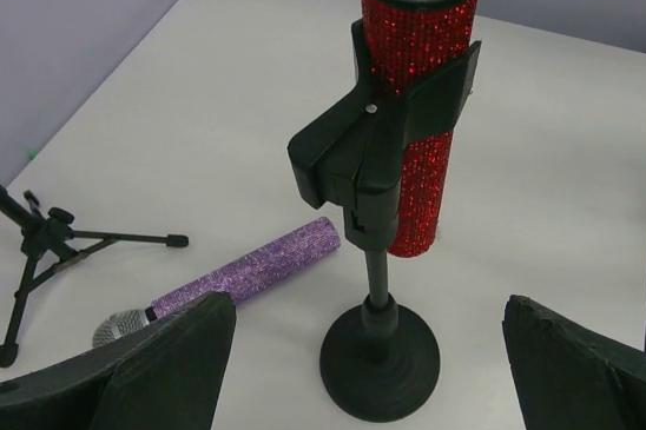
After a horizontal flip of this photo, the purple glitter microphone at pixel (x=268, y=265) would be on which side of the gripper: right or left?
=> right
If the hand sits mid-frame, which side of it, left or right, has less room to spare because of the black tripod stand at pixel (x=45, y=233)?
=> left
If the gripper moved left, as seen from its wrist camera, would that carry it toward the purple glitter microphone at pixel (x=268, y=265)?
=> yes
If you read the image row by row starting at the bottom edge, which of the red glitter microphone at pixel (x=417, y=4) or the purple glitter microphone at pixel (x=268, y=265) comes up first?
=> the purple glitter microphone
